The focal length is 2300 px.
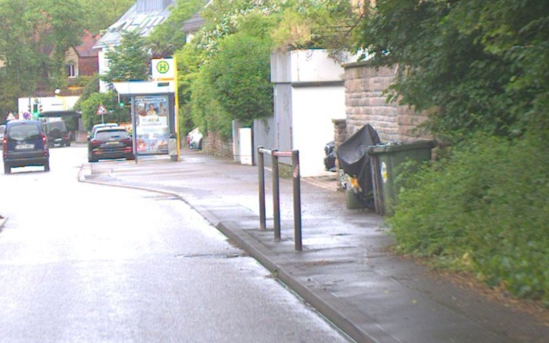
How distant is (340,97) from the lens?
5347 cm

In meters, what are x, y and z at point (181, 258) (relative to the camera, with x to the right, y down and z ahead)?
(-1.05, 0.98, 26.10)

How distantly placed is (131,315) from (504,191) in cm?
403

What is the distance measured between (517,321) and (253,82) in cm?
5315

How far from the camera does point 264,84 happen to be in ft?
225

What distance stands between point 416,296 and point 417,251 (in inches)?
195

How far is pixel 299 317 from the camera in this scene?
17.9 meters

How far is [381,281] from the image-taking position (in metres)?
19.9

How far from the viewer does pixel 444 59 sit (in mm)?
29751

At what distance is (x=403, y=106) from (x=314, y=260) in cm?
1463

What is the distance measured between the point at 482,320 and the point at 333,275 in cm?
512

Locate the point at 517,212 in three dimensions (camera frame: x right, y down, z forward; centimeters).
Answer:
(190, 32, 1814)

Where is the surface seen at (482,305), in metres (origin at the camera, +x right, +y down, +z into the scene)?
(1.54, 0.98, 17.11)

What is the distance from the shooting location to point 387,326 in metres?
15.9

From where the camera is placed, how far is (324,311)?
1845 cm

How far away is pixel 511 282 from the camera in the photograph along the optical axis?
18067 mm

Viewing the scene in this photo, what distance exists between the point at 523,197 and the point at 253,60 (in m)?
50.3

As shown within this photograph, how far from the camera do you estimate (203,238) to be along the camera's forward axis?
97.6 ft
